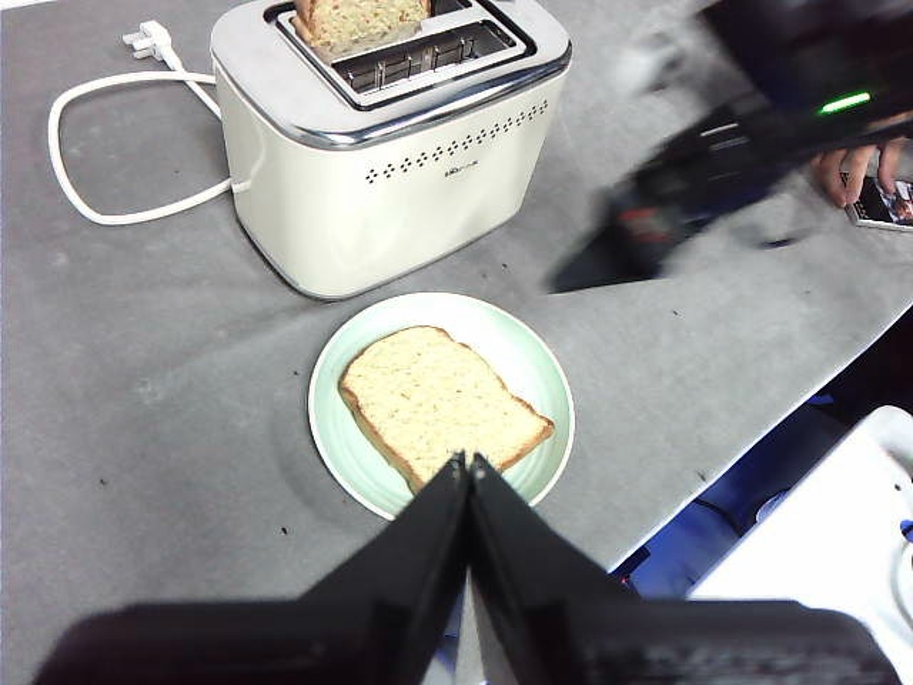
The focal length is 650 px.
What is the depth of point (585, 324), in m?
0.57
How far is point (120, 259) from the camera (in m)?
0.53
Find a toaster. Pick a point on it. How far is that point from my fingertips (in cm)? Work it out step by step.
Where the fingertips would meet: at (466, 474), depth ≈ 13.3 cm
Toaster: at (364, 214), depth ≈ 45.3 cm
Ahead = object depth − fingertip depth = 45.3 − 13.3 = 32.0 cm
Right of the fingertips ≈ -7.1 cm
Down from the fingertips ≈ -11.7 cm
Total distance = √(ahead² + right² + down²) = √(32.0² + (-7.1)² + (-11.7)²) = 34.8 cm
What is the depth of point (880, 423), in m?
0.57
